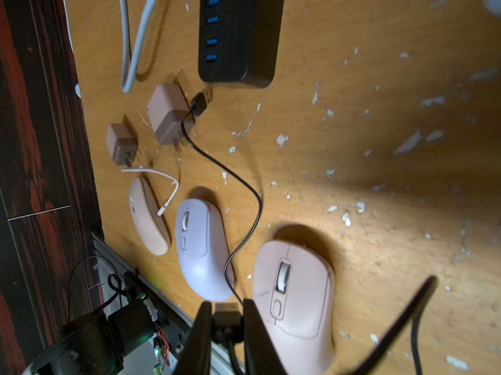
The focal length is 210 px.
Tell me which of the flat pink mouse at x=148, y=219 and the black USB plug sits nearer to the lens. black USB plug
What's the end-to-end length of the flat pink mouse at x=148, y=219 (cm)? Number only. 10.6
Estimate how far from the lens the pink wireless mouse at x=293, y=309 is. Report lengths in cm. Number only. 14.3
